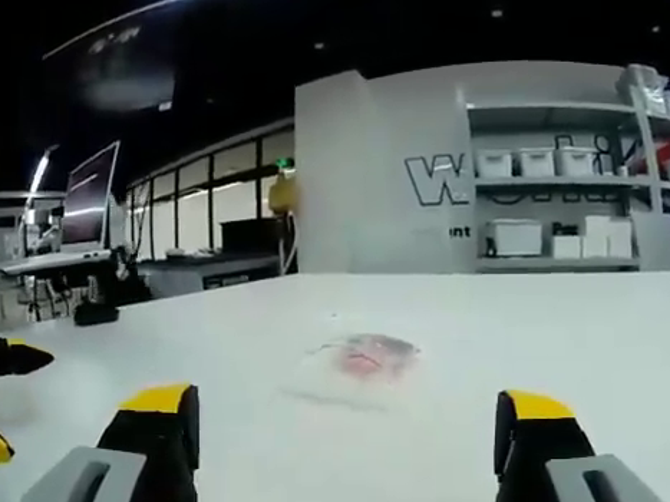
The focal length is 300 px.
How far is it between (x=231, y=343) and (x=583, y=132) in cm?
311.5

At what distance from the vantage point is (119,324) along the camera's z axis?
0.45 metres

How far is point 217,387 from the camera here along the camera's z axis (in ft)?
0.84

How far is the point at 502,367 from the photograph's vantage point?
25.7 cm

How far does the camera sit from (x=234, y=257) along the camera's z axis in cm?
264.1

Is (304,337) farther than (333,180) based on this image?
No

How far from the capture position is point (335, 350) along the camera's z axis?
1.168 feet

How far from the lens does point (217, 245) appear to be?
14.382 ft

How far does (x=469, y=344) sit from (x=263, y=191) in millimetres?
3942

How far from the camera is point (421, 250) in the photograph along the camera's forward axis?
3.969 feet

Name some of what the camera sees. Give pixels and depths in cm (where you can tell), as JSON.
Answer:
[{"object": "white table", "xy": [436, 471], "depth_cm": 13.6}, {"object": "clear resealable bag", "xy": [357, 363]}]

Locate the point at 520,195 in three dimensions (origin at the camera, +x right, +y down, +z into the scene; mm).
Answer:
(1593, -481, 2249)

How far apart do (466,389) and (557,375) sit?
0.10 meters

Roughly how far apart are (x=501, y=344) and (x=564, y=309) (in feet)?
0.72

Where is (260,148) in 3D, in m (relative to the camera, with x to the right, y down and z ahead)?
(-1.041, -1.433, 3.996)

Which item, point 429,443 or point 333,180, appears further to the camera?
point 333,180

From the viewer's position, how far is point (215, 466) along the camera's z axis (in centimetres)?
14.3

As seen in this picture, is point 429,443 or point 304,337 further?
point 304,337
